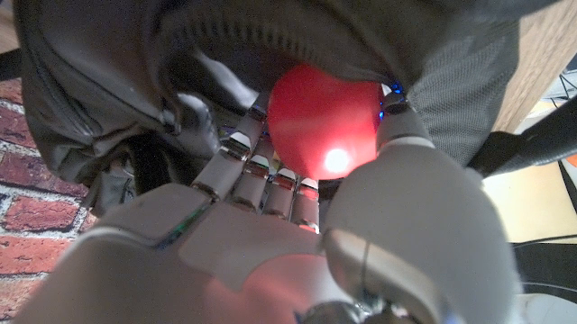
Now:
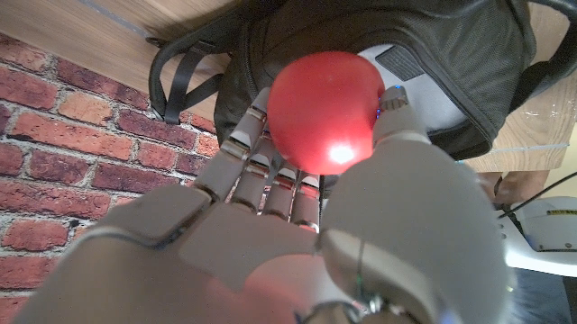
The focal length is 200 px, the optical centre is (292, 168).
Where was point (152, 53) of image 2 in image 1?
out of view
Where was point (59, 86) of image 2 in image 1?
out of view
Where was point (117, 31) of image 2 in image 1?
out of view
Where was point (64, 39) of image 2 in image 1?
out of view
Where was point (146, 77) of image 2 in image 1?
out of view
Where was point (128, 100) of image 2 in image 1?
out of view
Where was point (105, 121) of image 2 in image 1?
out of view
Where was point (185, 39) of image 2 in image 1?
out of view
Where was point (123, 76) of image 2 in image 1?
out of view
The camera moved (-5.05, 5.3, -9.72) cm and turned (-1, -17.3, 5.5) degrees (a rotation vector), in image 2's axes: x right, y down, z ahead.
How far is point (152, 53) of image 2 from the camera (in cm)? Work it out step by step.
Match in image 1: out of view, so can't triangulate
Estimated depth: about 38.1 cm
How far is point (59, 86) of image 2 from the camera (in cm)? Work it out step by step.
Match in image 1: out of view, so can't triangulate
Estimated depth: about 45.4 cm
